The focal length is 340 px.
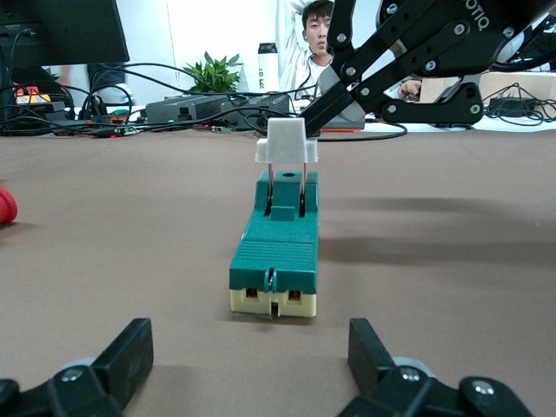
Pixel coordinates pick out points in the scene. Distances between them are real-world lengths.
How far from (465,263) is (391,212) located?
0.088m

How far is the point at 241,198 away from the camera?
0.335 metres

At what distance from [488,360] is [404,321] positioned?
0.038 meters

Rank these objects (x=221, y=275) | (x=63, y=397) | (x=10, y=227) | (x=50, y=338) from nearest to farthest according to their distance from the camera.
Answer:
(x=63, y=397) → (x=50, y=338) → (x=221, y=275) → (x=10, y=227)

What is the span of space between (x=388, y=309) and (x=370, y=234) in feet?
0.283

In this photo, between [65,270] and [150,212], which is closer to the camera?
[65,270]

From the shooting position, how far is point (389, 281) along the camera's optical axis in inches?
7.80

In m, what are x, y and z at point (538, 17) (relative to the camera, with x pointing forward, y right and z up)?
(0.193, 0.148, 0.112)

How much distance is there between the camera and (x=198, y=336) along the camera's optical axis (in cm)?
16.3

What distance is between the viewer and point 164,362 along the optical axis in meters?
0.149

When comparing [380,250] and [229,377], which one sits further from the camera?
[380,250]

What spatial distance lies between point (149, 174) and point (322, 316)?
13.03 inches

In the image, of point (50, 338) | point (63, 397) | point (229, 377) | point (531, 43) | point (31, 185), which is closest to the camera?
point (63, 397)

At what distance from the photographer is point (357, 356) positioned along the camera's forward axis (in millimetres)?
137

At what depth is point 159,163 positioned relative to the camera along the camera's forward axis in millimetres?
476

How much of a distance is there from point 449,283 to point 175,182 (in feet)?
0.999

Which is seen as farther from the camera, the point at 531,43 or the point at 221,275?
the point at 531,43

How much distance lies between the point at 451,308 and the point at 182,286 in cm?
15.0

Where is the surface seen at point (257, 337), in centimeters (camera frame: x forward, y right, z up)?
(16.1, -1.1, -6.0)

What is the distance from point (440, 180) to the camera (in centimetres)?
36.7

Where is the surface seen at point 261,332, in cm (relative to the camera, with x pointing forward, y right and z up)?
(16.4, -0.9, -5.8)

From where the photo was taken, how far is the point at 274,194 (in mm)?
221

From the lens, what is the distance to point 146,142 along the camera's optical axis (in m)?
0.624
